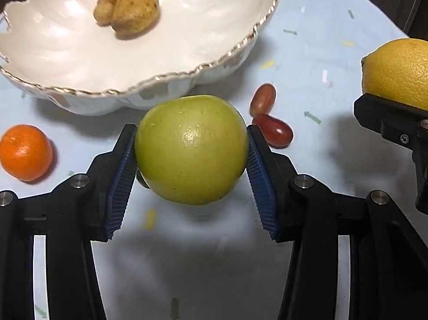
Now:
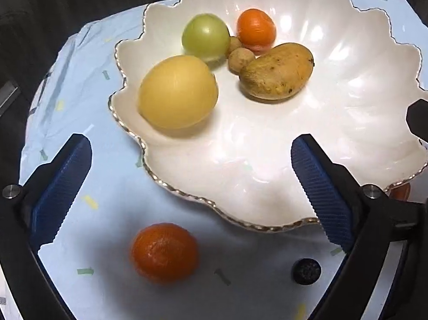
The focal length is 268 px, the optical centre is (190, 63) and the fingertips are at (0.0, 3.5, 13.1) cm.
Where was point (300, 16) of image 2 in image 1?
out of view
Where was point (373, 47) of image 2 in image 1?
out of view
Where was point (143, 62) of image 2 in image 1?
[29, 18]
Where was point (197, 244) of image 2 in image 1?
[54, 145]
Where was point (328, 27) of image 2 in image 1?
out of view
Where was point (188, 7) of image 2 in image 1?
out of view
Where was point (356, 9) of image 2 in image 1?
out of view
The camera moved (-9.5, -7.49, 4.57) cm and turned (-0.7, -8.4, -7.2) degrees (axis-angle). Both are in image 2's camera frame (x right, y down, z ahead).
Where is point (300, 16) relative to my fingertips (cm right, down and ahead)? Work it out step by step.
Match in image 1: out of view, so can't triangulate
Depth by eye: about 29.8 cm
Right of the camera: about 13.2 cm
Down from the camera: about -5.7 cm
From the fingertips = (right, down, depth) - fingertips = (13.2, -5.7, 29.8) - (0.0, 3.5, 13.1) = (13.2, -9.2, 16.7) cm
Between the fingers? no
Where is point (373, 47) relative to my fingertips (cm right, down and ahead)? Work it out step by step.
Match in image 1: out of view, so can't triangulate
Depth by eye: about 24.0 cm
Right of the camera: about 19.7 cm
Down from the camera: about -1.8 cm
From the fingertips = (right, down, depth) - fingertips = (19.7, -1.8, 24.0) - (0.0, 3.5, 13.1) = (19.7, -5.3, 10.9) cm
Between the fingers? no
